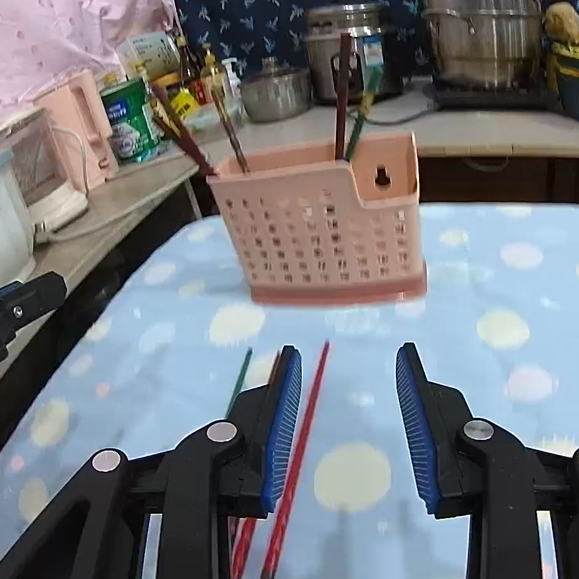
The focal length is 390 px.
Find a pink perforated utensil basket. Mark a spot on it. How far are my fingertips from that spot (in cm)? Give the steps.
Where the fingertips would meet: at (351, 369), depth ≈ 12.9 cm
Pink perforated utensil basket: at (319, 229), depth ≈ 33.9 cm
Ahead = object depth - fingertip depth = 33.9 - 12.9 = 21.0 cm
Right of the fingertips ≈ -2.6 cm
Down from the fingertips ≈ -6.5 cm
Total distance = sqrt(ahead^2 + right^2 + down^2) = sqrt(21.0^2 + (-2.6)^2 + (-6.5)^2) = 22.1 cm
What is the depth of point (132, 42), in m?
0.92
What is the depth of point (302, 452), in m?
0.26
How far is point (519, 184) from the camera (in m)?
0.73
